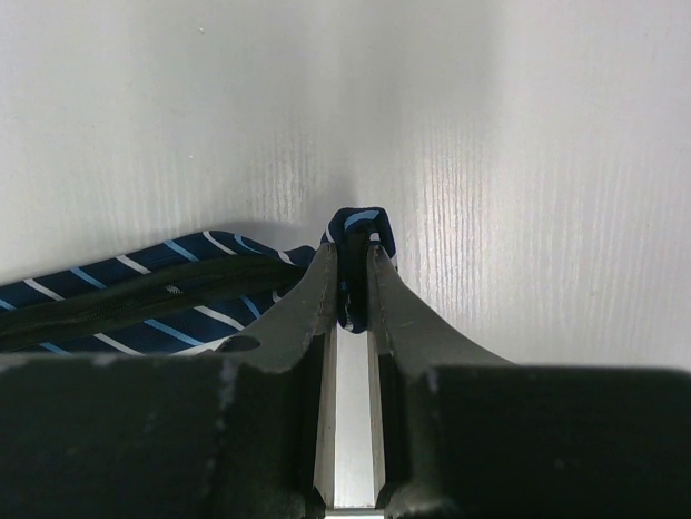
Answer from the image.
Operator: distance between the surface at (137, 185) and the surface at (655, 320)? [inches] Reply in plain English.
Robot: The Euclidean distance from the surface at (137, 185) to the surface at (655, 320) measures 11.0 inches.
Operator: Based on this photo, what's the distance between the surface at (533, 77) and the surface at (220, 310)? [inches] Reply in plain English.
Robot: The surface at (533, 77) and the surface at (220, 310) are 7.9 inches apart.
Operator: If I'm looking through this camera, how far away is the surface at (137, 185)? [inches] Reply in plain English.
Robot: The camera is separated from the surface at (137, 185) by 8.7 inches.
Operator: how far apart the surface at (512, 331) and the surface at (583, 126)
[inches] Reply in plain English.
Robot: The 3D distance between the surface at (512, 331) and the surface at (583, 126) comes to 4.5 inches.
Operator: Tell me the distance from the viewpoint to the surface at (387, 280). [inches] Reply in plain English.
Robot: The camera depth at the surface at (387, 280) is 4.4 inches.
Operator: How far off is the surface at (533, 77) from whoever took this picture? [inches] Reply in plain English.
Robot: From where the picture was taken, the surface at (533, 77) is about 9.0 inches away.
Operator: depth of the surface at (220, 310)
[inches] Reply in plain English.
Robot: In camera coordinates, the surface at (220, 310) has a depth of 8.8 inches.
